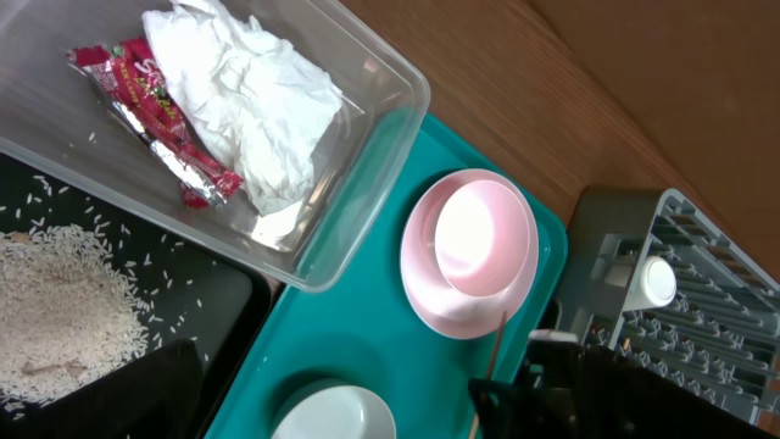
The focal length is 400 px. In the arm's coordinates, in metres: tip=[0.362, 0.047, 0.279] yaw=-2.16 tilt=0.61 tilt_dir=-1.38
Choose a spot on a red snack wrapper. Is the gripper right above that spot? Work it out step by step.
Red snack wrapper: at (120, 66)
Spot straight below the gripper: (255, 254)
Error right in the picture ≈ -0.086 m
Error up in the picture ≈ 0.131 m
Picture right, in the arm's axes = (cos(yaw), sin(yaw)) = (cos(-2.16), sin(-2.16)) = (-0.556, -0.831)
Picture up, in the arm's axes = (-sin(yaw), cos(yaw)) = (0.831, -0.556)
Move = error right * picture right + error up * picture up = -0.086 * (-0.556, -0.831) + 0.131 * (0.831, -0.556) = (0.157, -0.001) m
Target = tip + move = (0.362, 0.047) + (0.157, -0.001) = (0.519, 0.046) m
Distance to move = sqrt(0.157^2 + (-0.001)^2) = 0.157 m
Lined up (within 0.02 m)? 0.157 >= 0.02, so no
